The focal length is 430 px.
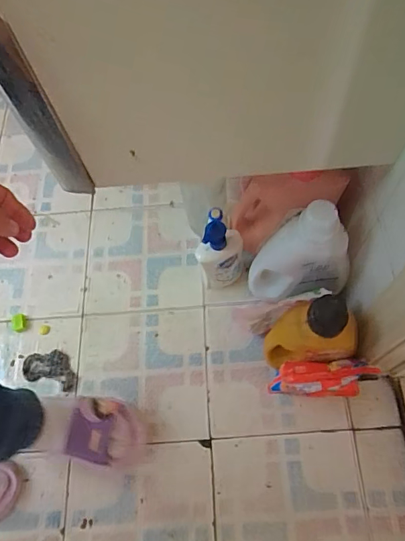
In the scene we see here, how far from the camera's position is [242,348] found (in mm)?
820

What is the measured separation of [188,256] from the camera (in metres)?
0.882

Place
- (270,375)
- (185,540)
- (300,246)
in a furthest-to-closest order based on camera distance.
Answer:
(270,375) > (185,540) > (300,246)

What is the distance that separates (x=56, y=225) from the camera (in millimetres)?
953

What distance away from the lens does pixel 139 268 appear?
0.897 metres

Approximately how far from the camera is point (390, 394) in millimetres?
756

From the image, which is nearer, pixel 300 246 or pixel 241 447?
pixel 300 246

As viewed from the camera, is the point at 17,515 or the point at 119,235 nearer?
the point at 17,515

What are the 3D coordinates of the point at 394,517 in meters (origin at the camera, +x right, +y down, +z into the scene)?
(0.304, 0.390, 0.689)

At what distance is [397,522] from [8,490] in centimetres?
62.4

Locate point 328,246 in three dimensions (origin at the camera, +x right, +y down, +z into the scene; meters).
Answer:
(0.187, -0.036, 0.631)

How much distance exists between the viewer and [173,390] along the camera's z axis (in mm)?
805

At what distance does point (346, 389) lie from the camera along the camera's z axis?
762 millimetres

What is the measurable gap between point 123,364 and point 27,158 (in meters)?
0.574

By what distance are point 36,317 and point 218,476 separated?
45.8cm

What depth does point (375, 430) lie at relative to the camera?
29.22 inches

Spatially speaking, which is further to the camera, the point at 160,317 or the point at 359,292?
the point at 160,317

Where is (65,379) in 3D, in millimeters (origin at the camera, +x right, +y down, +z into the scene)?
(-254, 201, 821)

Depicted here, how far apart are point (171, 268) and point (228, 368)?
0.756ft

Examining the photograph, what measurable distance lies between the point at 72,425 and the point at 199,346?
25.8 centimetres

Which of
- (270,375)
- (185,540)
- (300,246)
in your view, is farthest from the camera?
(270,375)

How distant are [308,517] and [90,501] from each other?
358 mm

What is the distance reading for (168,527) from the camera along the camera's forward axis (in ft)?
2.352
